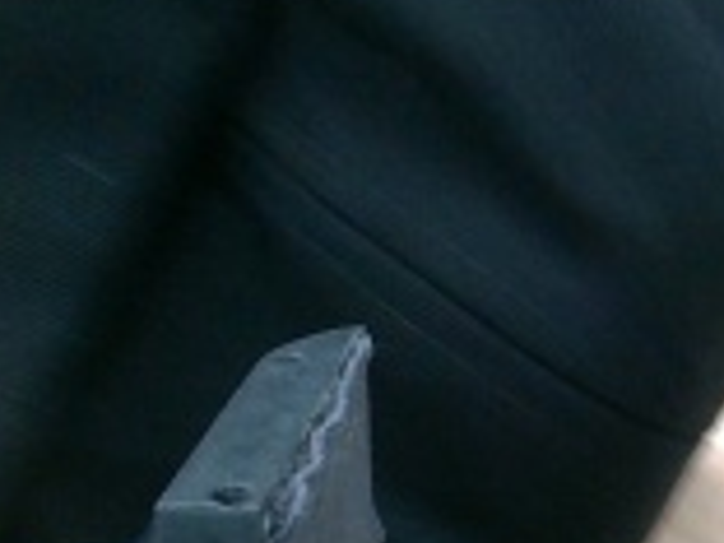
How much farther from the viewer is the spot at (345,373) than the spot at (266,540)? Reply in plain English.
Around 25 mm, I think.
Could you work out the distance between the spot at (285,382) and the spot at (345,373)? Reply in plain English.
About 6 mm.
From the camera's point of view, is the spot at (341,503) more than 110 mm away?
no
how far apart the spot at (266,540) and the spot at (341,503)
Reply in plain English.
Somewhere around 19 mm.
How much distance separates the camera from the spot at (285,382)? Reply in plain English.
The camera is 93 mm from the spot at (285,382).
